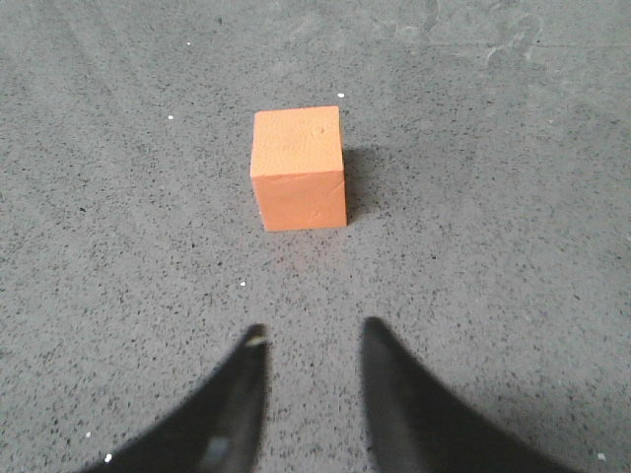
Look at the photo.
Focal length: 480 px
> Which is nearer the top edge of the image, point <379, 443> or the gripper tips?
the gripper tips
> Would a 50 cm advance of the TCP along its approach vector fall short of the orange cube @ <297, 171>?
no
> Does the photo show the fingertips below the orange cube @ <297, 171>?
yes
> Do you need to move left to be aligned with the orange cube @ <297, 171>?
yes
